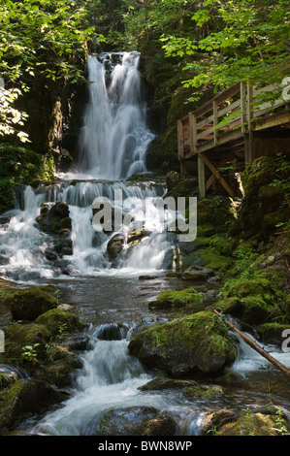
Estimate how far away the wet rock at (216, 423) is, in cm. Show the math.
Edges: (199, 430), (237, 415)
Real size ≈ 36.2 cm
Size in the image = √((237 − 199)² + (430 − 415)²) = 41 px
Focal length ≈ 370 px
Depth = focal length × real size / size in the image = 370 × 36.2 / 41 = 326.7 cm
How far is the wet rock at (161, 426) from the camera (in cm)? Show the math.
Edges: (141, 428), (176, 427)
Real size ≈ 31.7 cm
Size in the image = √((176 − 141)² + (428 − 427)²) = 35 px
Depth = focal length × real size / size in the image = 370 × 31.7 / 35 = 335.1 cm
